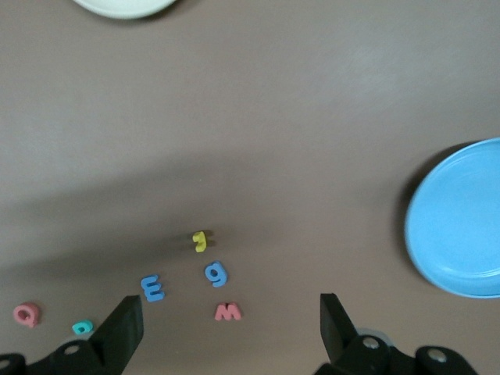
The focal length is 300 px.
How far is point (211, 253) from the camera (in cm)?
40.9
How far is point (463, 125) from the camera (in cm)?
35.2
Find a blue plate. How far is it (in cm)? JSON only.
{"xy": [451, 230], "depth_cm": 37.6}
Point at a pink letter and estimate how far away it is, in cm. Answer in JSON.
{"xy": [226, 310], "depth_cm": 41.6}
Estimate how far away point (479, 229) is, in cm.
37.4
